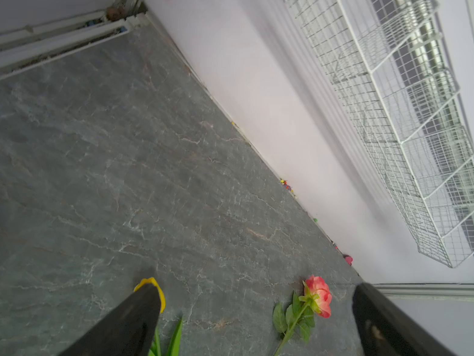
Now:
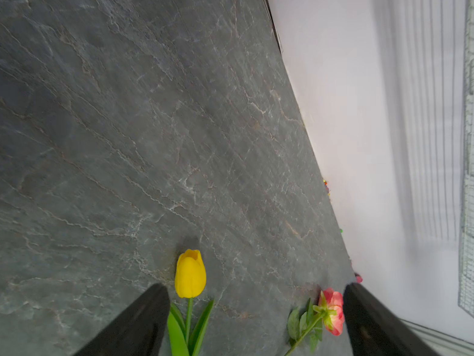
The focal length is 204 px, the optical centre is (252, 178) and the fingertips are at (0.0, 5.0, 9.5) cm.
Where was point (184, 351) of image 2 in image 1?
out of view
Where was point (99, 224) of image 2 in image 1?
[52, 281]
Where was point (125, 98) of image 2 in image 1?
[56, 173]
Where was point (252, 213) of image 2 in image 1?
[207, 230]
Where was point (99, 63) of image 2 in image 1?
[27, 154]
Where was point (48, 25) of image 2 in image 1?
out of view
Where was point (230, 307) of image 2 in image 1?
[203, 319]
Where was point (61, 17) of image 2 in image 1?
out of view
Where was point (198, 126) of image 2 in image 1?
[132, 174]
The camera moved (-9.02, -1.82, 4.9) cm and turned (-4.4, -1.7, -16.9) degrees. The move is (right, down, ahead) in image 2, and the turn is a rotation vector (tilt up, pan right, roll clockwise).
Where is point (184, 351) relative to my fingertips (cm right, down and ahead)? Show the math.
Match in image 1: out of view, so can't triangulate
Depth by eye ~ 22.4 cm
Right of the camera ~ -7.5 cm
Down from the camera ~ 17.8 cm
From the fingertips = (right, down, depth) - fingertips = (-7.5, 17.8, 22.4) - (0.0, 5.0, 9.5) = (-7.5, 12.8, 12.9) cm
Would closing now pinch that exact spot? no
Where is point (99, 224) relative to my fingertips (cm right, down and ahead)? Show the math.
Match in image 1: (52, 281)
Lens distortion: small
Without the rotation = (52, 281) rotated by (4.4, 1.7, 16.9) degrees = (50, 202)
Shift in x = 50 - 99 = -49 px
Pixels from centre = 50 - 252 = -202 px
Depth = (focal length * move right - pixels from centre * move ahead) / shift = (204 * (-9.02) - (-202) * 4.9) / (-49) = (-1840.08 - (-989.8)) / (-49) = -850.28 / (-49) = 17.4 cm
Right of the camera ~ -13.2 cm
Down from the camera ~ 3.6 cm
From the fingertips = (right, down, depth) - fingertips = (-13.2, 3.6, 17.4) - (0.0, 5.0, 9.5) = (-13.2, -1.4, 7.9) cm
Would closing now pinch that exact spot? no
